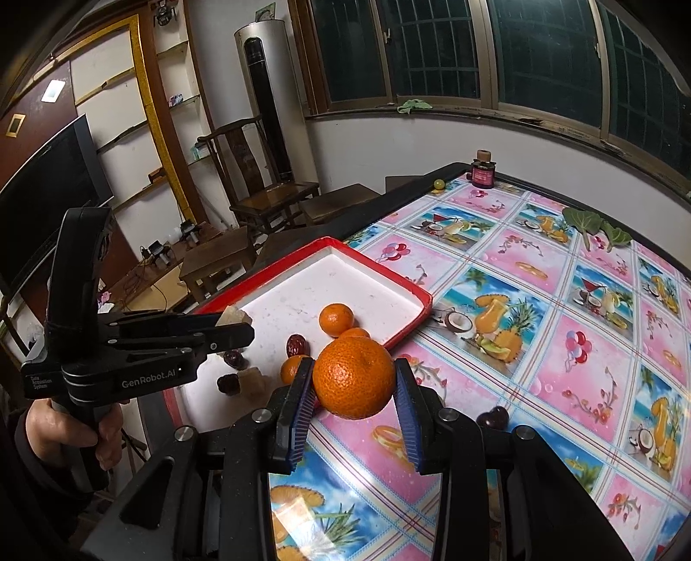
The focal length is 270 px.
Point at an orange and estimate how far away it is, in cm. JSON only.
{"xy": [353, 374], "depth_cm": 10.0}
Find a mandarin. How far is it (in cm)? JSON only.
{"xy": [286, 367], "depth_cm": 23.2}
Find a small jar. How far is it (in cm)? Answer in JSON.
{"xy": [483, 166], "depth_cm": 51.0}
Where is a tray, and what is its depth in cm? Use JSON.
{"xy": [284, 298], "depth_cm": 35.2}
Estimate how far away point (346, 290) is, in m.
0.34
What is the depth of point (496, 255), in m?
0.36
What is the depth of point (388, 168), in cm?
161.7
